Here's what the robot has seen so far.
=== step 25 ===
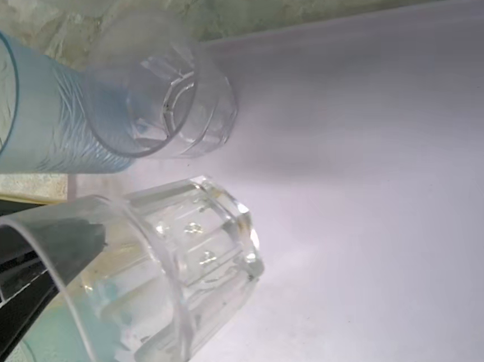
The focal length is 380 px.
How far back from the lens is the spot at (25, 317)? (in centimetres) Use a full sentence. From the lens, the spot at (25, 317) is about 13.6 cm away.
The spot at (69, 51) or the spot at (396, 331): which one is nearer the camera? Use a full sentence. Between the spot at (396, 331) and the spot at (69, 51), the nearer to the camera turns out to be the spot at (396, 331).
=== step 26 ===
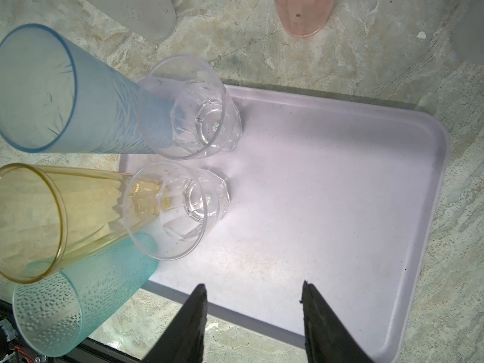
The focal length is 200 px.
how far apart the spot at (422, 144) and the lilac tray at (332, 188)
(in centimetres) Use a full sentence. The real-world distance between the spot at (422, 144) and the lilac tray at (332, 188) is approximately 9.9 cm.
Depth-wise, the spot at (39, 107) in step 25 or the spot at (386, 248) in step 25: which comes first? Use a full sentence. Of the spot at (39, 107) in step 25 and the spot at (386, 248) in step 25, the camera is closer to the spot at (39, 107) in step 25.
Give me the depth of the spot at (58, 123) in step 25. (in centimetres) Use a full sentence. The spot at (58, 123) in step 25 is at a depth of 21.9 cm.
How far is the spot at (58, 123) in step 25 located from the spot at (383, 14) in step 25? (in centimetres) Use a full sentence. Going straight from the spot at (58, 123) in step 25 to the spot at (383, 14) in step 25 covers 21.3 cm.
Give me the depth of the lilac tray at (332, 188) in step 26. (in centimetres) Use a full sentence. Seen from the camera, the lilac tray at (332, 188) in step 26 lies at a depth of 22.9 cm.
